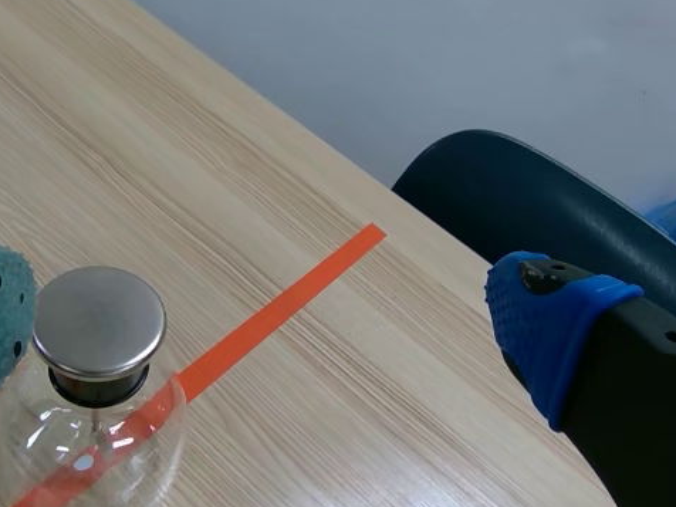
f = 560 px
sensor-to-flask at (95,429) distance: 9.1 inches
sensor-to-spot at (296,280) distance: 17.9 inches
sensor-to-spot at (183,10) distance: 34.2 inches
